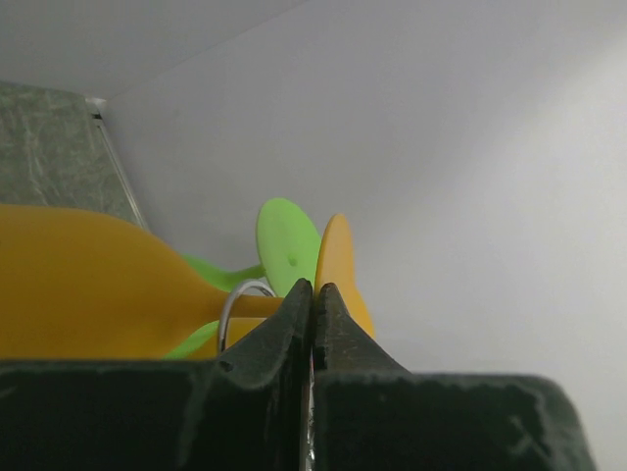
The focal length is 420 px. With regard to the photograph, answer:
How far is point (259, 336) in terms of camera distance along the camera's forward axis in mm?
94

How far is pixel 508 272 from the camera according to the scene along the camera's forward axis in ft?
1.99

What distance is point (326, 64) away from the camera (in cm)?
60.5

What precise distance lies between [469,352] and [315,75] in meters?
0.48

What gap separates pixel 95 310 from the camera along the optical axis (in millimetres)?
145

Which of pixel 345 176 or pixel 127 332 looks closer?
pixel 127 332

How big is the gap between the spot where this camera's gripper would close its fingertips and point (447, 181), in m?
0.50

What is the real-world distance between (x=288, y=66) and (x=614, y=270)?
55.2 cm

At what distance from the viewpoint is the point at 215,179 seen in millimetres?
677

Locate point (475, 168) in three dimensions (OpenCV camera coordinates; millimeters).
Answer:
(230, -95, 588)

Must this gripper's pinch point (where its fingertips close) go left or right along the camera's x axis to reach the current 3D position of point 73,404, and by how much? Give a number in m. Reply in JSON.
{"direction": "left", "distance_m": 0.020}

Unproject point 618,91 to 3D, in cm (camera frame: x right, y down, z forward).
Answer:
(40.3, -19.0, 53.3)

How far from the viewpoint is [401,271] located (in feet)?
2.10

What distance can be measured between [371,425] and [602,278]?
68.7 cm

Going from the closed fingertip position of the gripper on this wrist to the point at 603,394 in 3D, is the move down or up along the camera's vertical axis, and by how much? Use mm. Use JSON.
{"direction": "down", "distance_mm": 223}

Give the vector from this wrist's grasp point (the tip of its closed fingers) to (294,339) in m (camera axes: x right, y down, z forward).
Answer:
(-0.006, 0.004, -0.057)

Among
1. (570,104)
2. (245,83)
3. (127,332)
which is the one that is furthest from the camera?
(245,83)

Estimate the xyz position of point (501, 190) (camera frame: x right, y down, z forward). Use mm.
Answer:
(267, -63, 586)

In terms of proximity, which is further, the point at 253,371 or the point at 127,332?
the point at 127,332

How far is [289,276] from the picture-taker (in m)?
0.24

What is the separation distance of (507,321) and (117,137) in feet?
2.23

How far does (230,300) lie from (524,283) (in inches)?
22.20

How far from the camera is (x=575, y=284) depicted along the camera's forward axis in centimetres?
58.9

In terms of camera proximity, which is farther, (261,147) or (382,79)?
(261,147)

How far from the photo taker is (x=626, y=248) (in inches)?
22.30

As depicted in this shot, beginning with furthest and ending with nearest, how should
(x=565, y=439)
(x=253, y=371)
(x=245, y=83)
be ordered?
(x=245, y=83) → (x=253, y=371) → (x=565, y=439)
